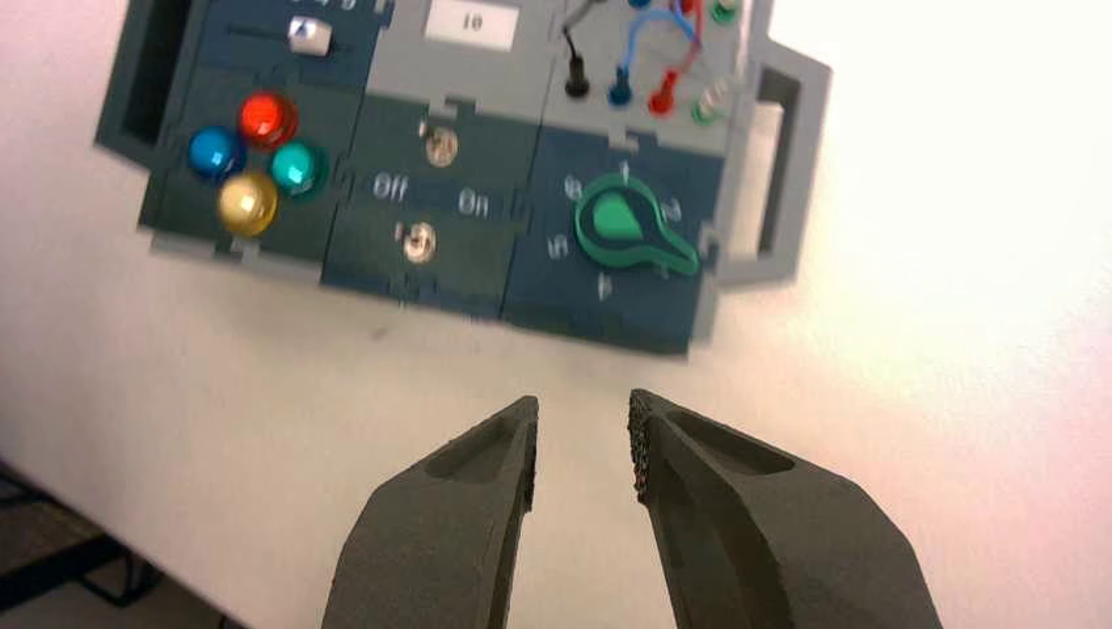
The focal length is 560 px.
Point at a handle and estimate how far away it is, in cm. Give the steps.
Position in the image: (794, 84)
Edge pixels: (754, 282), (796, 52)
Apparent size = sqrt((796 - 754)^2 + (282 - 52)^2) = 234 px
True size: about 12.6 cm
Depth = focal length * true size / apparent size = 560 * 12.6 / 234 = 30.2 cm
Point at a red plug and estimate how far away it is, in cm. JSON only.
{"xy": [661, 98], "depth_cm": 29.1}
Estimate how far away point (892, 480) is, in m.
0.362
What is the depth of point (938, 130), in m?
0.377
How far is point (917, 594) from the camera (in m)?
0.071
